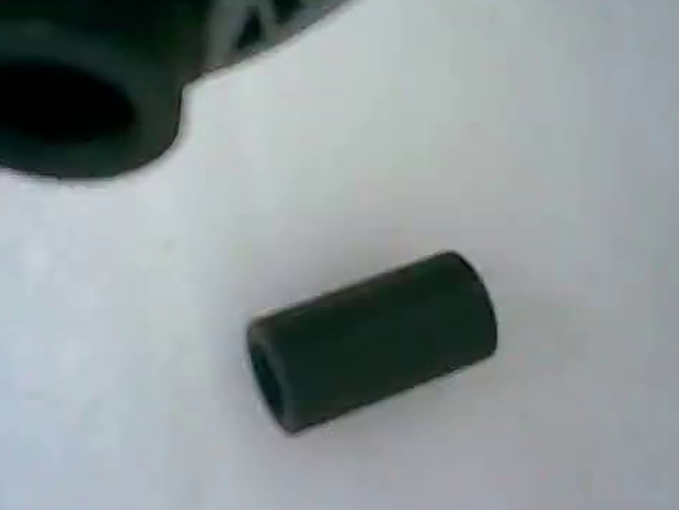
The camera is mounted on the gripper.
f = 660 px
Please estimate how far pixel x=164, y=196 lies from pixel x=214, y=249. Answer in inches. 1
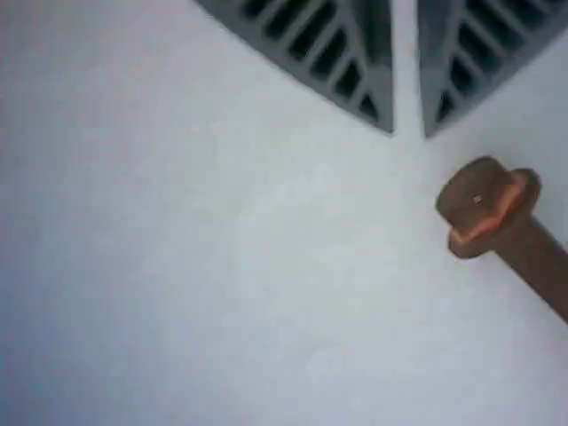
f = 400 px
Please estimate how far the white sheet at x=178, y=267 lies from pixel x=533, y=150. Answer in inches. 7
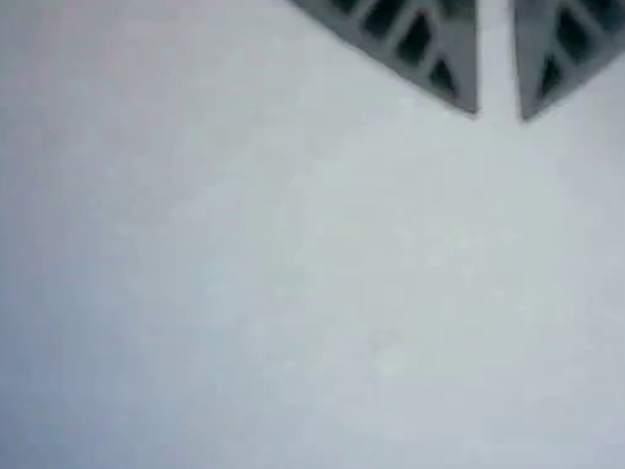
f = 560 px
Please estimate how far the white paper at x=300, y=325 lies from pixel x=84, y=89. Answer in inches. 4
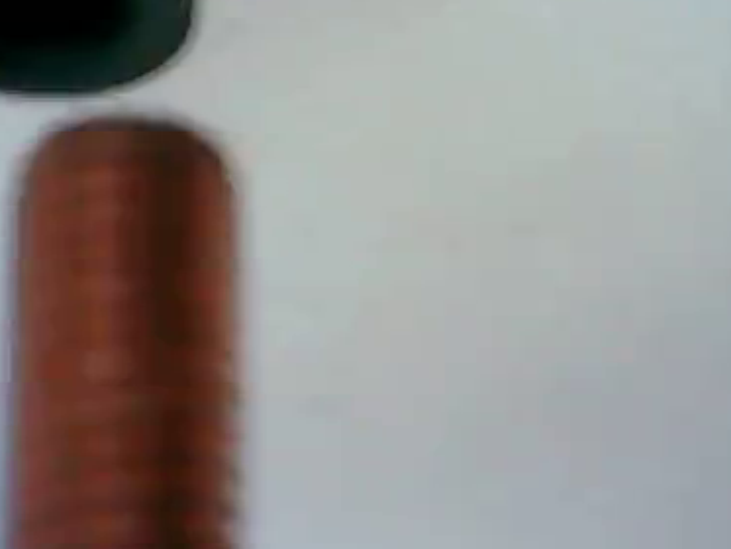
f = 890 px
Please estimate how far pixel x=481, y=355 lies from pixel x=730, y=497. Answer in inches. 3
